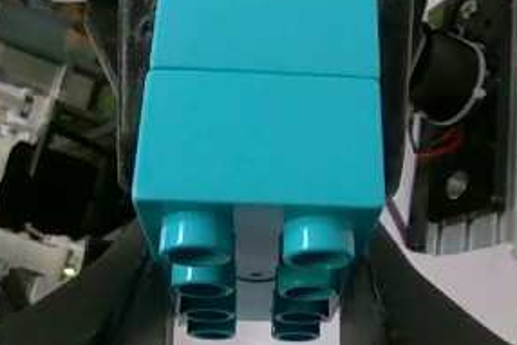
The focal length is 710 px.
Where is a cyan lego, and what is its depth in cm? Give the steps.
Position in the image: (259, 134)
Endpoints: (138, 146), (380, 158)
Size in the image = sqrt((380 - 138)^2 + (158 - 146)^2) = 242 px
True size ≈ 3.1 cm
Distance = focal length * true size / size in the image = 710 * 3.1 / 242 = 9.1 cm
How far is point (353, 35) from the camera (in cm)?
10.1
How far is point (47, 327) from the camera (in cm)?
9.0
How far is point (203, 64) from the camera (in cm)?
9.7
